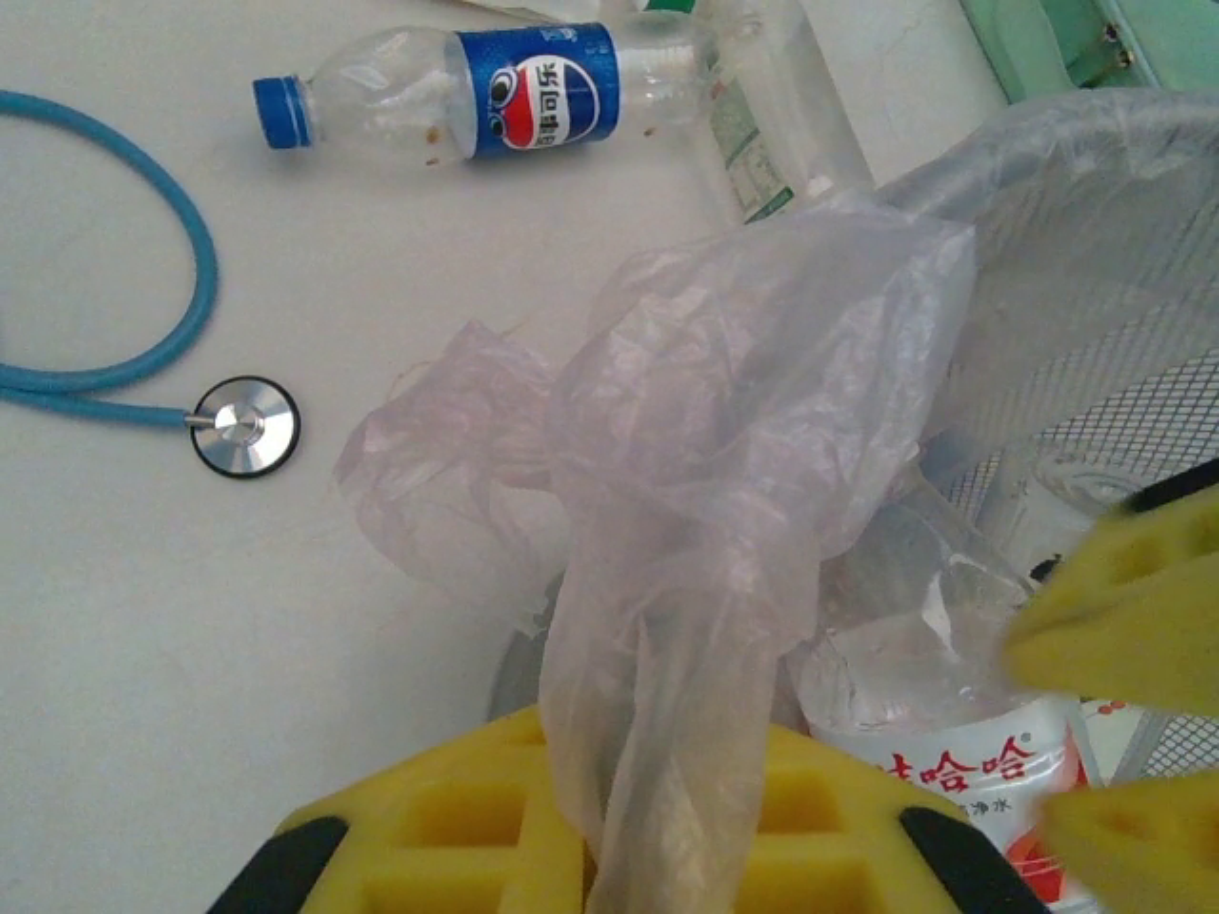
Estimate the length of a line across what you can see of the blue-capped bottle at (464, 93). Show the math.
Real size ≈ 23.3 cm
Opposite edges: (259, 106), (713, 78)
Size in pixels = sqrt((713 - 259)^2 + (106 - 78)^2) = 455 px
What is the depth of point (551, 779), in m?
0.073
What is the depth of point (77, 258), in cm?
33.0
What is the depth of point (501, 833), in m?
0.074
